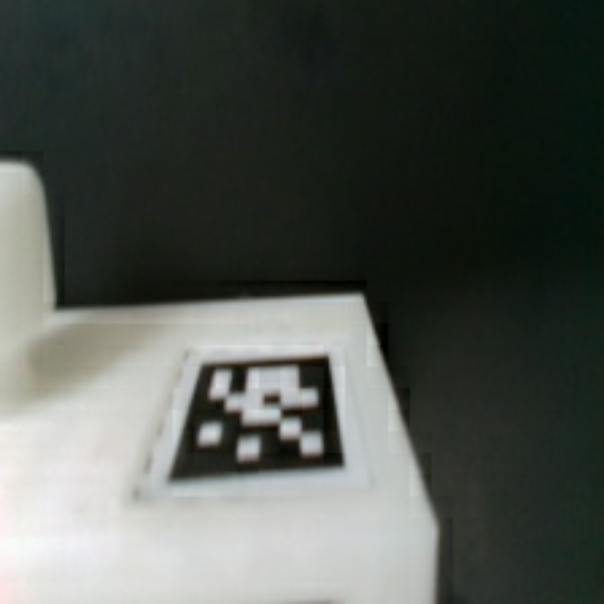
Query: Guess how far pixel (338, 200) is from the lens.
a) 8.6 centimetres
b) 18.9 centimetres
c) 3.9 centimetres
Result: a
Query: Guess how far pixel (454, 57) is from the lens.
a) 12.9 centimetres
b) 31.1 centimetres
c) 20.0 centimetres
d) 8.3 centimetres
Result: d
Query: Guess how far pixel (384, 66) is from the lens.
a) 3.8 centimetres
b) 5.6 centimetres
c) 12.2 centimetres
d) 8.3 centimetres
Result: d
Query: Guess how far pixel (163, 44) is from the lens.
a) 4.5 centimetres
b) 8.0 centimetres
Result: b
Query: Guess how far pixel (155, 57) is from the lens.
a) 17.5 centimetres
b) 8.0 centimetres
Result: b
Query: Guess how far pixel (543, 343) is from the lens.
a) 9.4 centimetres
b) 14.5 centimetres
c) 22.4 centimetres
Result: a
